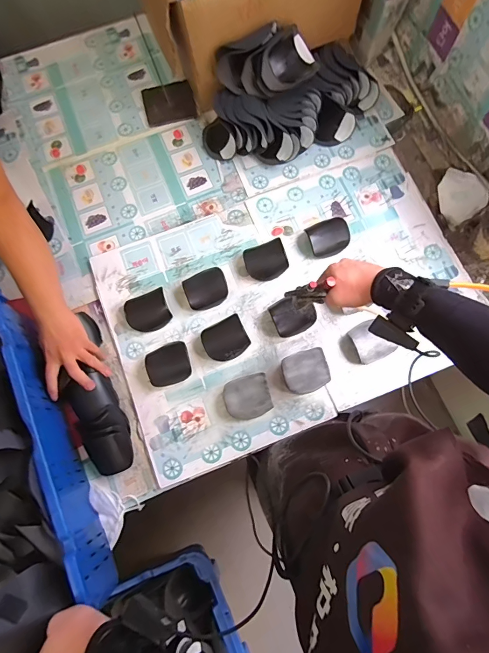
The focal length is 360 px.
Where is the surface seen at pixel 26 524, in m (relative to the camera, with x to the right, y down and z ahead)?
(-0.342, 0.311, 0.574)

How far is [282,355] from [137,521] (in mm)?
1010

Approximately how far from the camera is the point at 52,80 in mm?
995

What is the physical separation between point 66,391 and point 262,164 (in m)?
0.684

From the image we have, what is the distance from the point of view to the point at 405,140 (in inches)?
34.93

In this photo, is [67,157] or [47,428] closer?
[47,428]

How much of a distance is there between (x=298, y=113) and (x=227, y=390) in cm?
65.4

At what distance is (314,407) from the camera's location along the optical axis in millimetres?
741

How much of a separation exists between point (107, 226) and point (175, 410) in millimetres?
469

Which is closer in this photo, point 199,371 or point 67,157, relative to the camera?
point 199,371

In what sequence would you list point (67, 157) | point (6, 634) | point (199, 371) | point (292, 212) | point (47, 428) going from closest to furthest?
point (6, 634)
point (47, 428)
point (199, 371)
point (292, 212)
point (67, 157)

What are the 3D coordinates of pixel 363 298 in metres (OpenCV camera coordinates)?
(0.177, -0.041, 0.527)

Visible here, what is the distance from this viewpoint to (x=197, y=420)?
2.451 ft

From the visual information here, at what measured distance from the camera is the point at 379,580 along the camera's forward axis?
263 mm

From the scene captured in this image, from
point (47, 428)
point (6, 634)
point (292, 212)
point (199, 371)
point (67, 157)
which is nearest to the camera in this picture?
point (6, 634)

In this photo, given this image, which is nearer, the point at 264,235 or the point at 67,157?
the point at 264,235

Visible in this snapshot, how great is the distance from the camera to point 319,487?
0.463 metres

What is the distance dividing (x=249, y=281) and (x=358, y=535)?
1.903ft

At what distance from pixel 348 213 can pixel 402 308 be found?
0.422m

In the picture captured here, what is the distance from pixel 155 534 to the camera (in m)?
1.384

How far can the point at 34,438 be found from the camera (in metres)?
0.599

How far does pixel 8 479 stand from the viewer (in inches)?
23.02

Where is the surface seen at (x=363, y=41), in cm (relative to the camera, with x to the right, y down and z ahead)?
(30.4, -72.6, 91.4)
